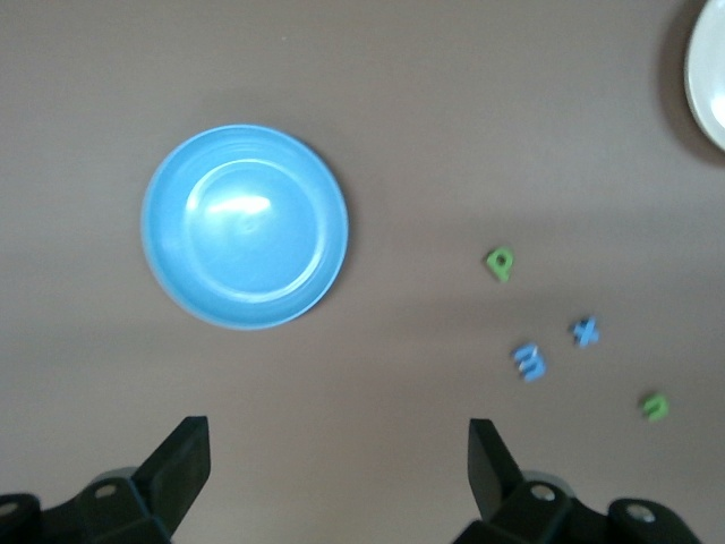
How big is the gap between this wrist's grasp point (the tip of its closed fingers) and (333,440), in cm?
34.8

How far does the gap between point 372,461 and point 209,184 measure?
0.348 metres

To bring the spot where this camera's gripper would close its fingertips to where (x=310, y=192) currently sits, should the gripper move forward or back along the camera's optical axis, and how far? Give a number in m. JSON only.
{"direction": "forward", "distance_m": 0.273}

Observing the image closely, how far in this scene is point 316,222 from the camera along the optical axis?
1.455ft

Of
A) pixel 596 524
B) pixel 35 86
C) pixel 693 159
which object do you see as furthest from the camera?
pixel 693 159

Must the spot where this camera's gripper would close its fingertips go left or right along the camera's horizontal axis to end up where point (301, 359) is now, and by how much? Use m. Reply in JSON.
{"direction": "left", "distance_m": 0.059}

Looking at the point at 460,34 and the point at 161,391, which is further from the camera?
the point at 161,391

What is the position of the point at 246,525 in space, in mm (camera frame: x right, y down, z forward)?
(-138, 287, 503)

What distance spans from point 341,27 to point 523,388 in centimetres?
42.1

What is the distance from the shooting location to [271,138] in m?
0.418

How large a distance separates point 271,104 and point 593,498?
564 millimetres

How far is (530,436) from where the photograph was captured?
0.495 meters

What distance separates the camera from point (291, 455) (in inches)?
19.33

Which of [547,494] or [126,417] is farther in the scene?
[126,417]

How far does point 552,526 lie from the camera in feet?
0.303

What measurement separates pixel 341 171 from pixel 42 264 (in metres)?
0.325

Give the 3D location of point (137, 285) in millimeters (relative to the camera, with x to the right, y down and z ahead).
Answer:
(-239, 9, 457)

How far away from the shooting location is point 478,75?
43.3 centimetres

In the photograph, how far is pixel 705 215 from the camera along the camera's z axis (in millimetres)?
462

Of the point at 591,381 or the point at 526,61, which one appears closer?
the point at 526,61

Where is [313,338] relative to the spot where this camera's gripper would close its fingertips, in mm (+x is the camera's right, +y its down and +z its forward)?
(-46, 3, 306)

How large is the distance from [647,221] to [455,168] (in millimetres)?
213

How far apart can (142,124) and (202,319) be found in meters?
0.205

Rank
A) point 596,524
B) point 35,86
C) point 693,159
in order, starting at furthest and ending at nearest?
1. point 693,159
2. point 35,86
3. point 596,524

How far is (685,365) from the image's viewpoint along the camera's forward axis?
488 millimetres

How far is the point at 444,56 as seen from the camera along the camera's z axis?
429 millimetres

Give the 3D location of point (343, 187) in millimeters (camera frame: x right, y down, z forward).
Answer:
(-23, -91, 447)
